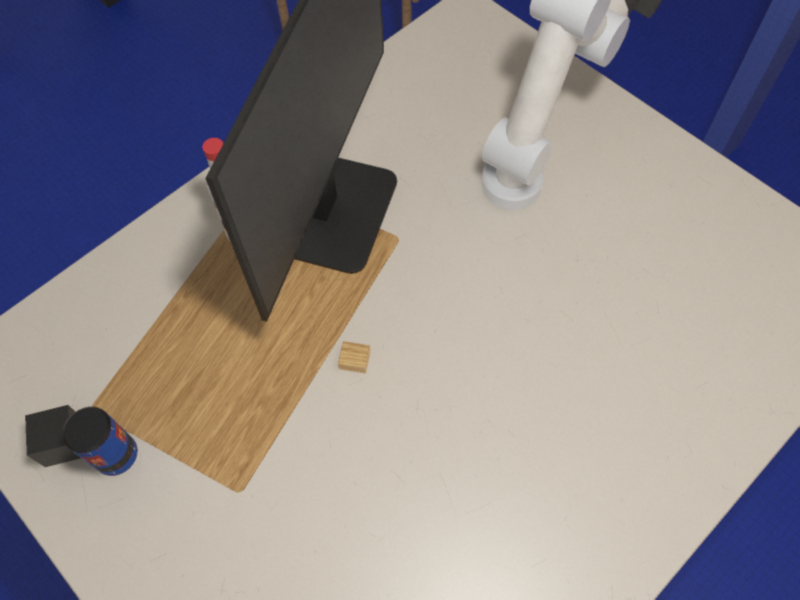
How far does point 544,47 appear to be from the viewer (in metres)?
1.15

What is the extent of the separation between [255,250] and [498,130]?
0.48 meters

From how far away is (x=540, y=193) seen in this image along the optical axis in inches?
53.82

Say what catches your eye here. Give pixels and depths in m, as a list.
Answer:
- can [100, 441]: 1.052 m

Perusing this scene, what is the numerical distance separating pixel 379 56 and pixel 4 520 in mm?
1494

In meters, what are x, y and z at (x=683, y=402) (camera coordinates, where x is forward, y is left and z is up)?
(1.188, -0.430, -0.155)

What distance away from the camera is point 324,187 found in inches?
49.00

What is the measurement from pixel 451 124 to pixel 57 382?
80.9 cm

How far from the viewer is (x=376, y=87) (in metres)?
1.50

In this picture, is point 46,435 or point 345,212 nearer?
point 46,435

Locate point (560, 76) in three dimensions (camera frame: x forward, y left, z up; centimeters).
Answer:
(117.3, -24.0, 33.5)

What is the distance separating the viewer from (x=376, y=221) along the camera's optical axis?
133.9 centimetres

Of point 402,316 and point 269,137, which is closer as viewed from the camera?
point 269,137

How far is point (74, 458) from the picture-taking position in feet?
3.81

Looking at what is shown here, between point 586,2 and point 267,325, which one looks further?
point 267,325

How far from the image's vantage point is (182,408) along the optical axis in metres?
1.20

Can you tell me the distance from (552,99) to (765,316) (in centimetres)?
48.7

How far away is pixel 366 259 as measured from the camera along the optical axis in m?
1.30
